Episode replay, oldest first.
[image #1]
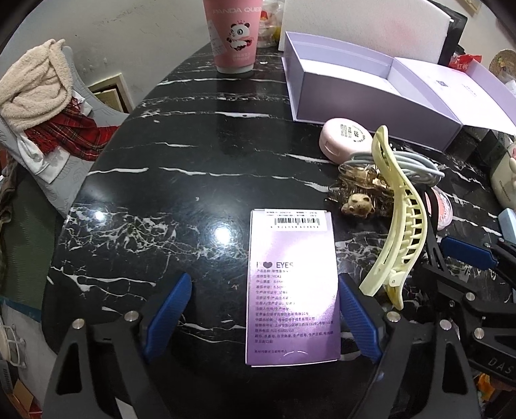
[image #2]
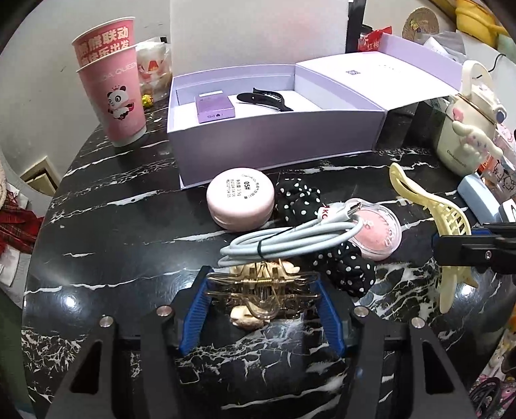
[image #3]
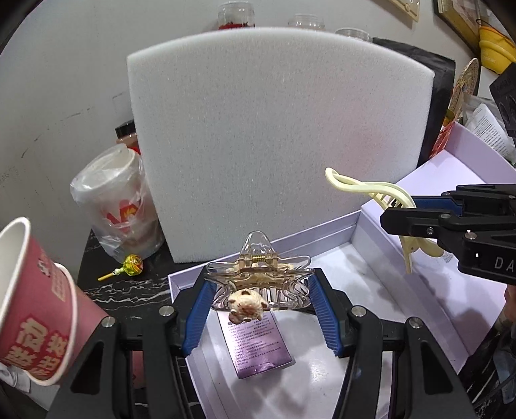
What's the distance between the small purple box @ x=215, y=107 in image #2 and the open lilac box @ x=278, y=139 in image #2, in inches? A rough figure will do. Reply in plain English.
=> Measured point to point, the small purple box @ x=215, y=107 in image #2 and the open lilac box @ x=278, y=139 in image #2 are 5 inches apart.
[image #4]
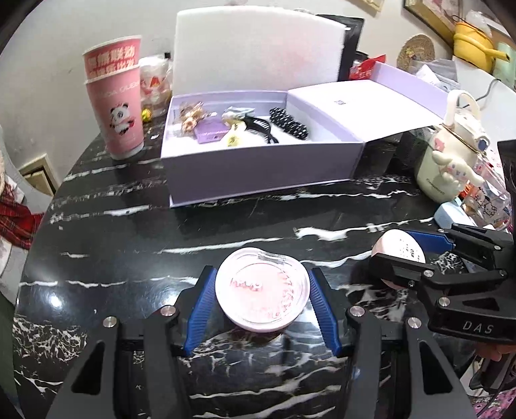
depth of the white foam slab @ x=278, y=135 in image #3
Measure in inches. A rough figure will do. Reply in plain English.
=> From where the picture was taken, the white foam slab @ x=278, y=135 in image #3 is about 7 inches away.
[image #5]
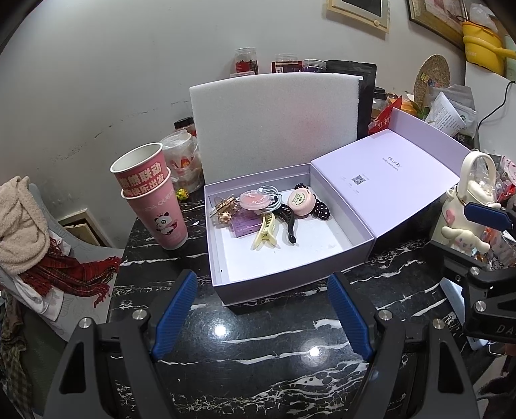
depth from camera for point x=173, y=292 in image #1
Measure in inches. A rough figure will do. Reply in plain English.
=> Point x=173, y=292 in image #1 appears at a camera distance of 3 inches.
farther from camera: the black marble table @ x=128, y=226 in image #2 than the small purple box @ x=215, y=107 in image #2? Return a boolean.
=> False
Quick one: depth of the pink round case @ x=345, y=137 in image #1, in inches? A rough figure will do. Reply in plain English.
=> The scene depth at the pink round case @ x=345, y=137 in image #1 is 6 inches.
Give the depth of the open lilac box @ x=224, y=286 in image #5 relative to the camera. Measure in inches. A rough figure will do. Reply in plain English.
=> In camera coordinates, the open lilac box @ x=224, y=286 in image #5 has a depth of 9 inches.
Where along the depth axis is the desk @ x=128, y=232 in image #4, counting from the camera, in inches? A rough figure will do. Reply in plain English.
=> The desk @ x=128, y=232 in image #4 is at a depth of 7 inches.
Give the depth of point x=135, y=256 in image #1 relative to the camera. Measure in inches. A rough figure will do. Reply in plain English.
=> Looking through the camera, point x=135, y=256 in image #1 is about 5 inches away.
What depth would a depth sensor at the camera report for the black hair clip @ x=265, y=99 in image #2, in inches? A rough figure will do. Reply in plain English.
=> The black hair clip @ x=265, y=99 in image #2 has a depth from the camera of 11 inches.
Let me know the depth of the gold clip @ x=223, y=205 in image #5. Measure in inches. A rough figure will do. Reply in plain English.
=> The z-distance from the camera to the gold clip @ x=223, y=205 in image #5 is 14 inches.
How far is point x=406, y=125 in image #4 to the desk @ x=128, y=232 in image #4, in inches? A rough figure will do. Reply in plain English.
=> Straight-line distance, point x=406, y=125 in image #4 to the desk @ x=128, y=232 in image #4: 15 inches.
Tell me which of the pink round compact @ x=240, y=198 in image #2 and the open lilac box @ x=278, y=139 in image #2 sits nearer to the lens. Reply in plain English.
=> Between the pink round compact @ x=240, y=198 in image #2 and the open lilac box @ x=278, y=139 in image #2, the one that comes first in depth is the pink round compact.
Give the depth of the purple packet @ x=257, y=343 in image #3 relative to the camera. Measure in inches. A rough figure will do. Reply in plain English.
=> Seen from the camera, the purple packet @ x=257, y=343 in image #3 lies at a depth of 6 inches.
